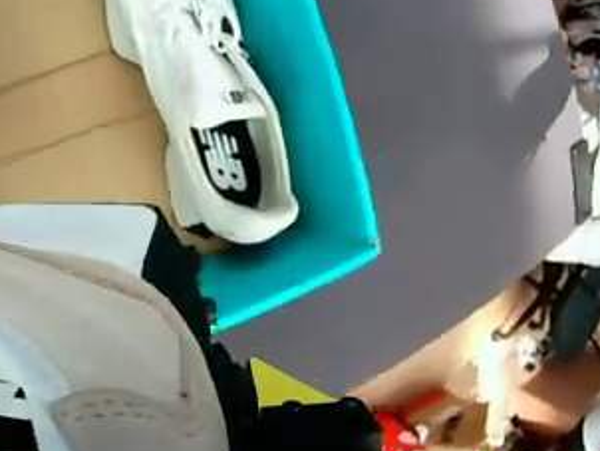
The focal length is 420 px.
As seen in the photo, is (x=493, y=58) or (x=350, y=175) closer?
(x=350, y=175)

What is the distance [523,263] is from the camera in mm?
633

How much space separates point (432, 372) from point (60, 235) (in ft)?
5.93

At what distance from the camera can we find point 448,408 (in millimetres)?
1518

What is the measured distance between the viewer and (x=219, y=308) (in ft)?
0.91

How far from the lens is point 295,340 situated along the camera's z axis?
0.46 m

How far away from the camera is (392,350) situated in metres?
0.52

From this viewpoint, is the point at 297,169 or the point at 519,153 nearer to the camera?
the point at 297,169

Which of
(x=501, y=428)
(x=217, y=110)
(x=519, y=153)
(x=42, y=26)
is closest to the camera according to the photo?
(x=217, y=110)

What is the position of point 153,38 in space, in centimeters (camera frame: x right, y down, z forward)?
(-10.1, -13.5, 26.8)

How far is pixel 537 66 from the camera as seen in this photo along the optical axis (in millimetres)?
599

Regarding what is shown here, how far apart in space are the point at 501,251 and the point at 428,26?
34.2 centimetres

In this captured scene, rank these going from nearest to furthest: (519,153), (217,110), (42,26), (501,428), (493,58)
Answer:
(217,110), (42,26), (493,58), (519,153), (501,428)

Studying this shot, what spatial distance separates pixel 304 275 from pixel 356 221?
56 millimetres

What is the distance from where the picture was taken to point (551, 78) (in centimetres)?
62.2

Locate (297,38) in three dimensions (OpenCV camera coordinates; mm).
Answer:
(2, -137, 290)

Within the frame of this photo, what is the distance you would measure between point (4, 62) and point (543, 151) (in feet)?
2.48

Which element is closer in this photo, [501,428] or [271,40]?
[271,40]

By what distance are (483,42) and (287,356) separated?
50.0 centimetres

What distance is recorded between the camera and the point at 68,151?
319mm

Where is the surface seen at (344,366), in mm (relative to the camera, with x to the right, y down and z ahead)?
(59, 171, 493)

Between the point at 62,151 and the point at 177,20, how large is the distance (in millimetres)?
155

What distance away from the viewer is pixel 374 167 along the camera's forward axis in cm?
46.7
